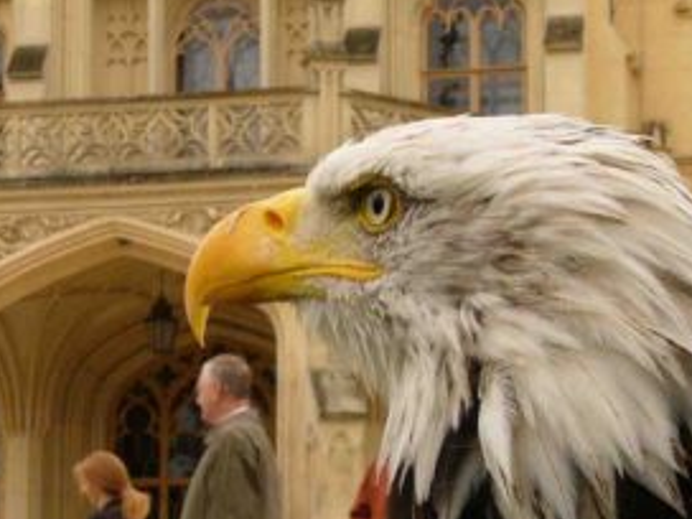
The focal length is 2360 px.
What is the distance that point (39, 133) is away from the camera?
22.0m

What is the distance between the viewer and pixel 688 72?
26.0 metres

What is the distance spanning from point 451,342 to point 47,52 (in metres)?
22.2

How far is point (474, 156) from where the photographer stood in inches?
131

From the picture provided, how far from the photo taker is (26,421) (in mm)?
25751

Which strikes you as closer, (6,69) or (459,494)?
(459,494)

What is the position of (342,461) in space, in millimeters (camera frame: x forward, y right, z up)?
(20595, -33, -1770)

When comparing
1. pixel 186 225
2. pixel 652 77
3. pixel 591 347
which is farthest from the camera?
pixel 652 77

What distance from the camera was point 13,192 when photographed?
21877 mm

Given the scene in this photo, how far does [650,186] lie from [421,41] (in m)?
22.2

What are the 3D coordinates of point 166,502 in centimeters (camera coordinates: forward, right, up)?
(2596, -198, -268)

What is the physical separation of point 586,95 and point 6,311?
6.53m

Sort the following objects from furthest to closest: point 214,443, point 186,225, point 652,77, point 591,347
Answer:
point 652,77, point 186,225, point 214,443, point 591,347

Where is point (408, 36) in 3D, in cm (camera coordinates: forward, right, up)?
(2512, 66, 237)

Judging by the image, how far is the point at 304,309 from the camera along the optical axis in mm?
3513

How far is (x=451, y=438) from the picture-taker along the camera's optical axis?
311cm

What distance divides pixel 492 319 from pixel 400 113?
18835 mm

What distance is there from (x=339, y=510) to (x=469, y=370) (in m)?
17.5

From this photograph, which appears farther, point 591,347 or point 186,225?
point 186,225

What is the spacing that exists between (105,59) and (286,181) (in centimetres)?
525

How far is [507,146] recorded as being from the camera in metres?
3.30

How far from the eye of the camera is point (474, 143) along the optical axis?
11.0 feet

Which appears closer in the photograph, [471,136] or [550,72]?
[471,136]
